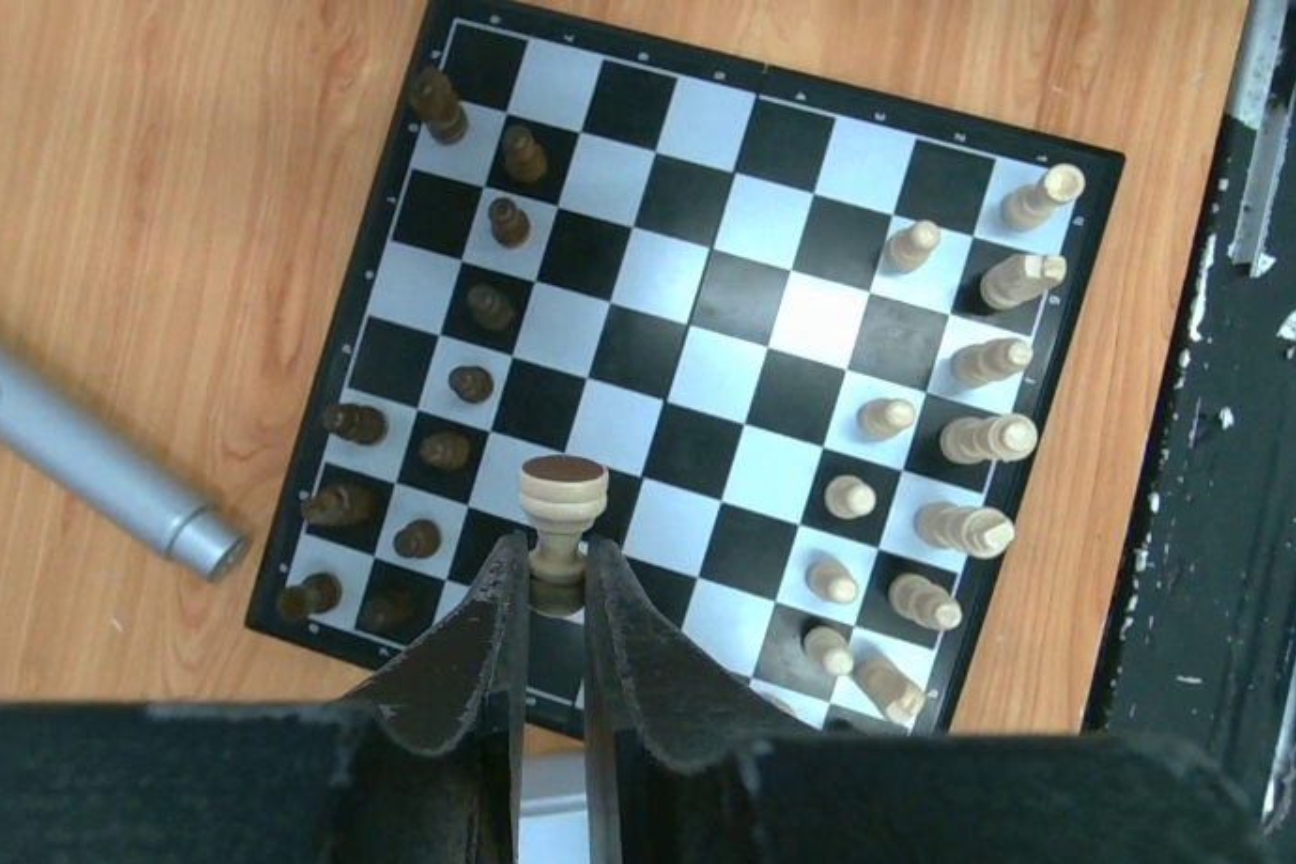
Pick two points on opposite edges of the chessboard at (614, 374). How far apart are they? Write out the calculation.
Real span: about 28.1 cm
Endpoints: (340, 298), (1022, 488)
Apparent span = sqrt((1022 - 340)^2 + (488 - 298)^2) = 708 px
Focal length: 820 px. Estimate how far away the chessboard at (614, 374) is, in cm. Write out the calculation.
Distance = focal length * real span / apparent span = 820 * 28.1 / 708 = 32.5 cm
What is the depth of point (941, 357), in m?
0.31
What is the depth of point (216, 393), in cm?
35.8
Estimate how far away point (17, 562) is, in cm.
36.7
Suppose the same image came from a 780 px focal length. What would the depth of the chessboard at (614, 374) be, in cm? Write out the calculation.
Distance = focal length * real span / apparent span = 780 * 28.1 / 708 = 31.0 cm
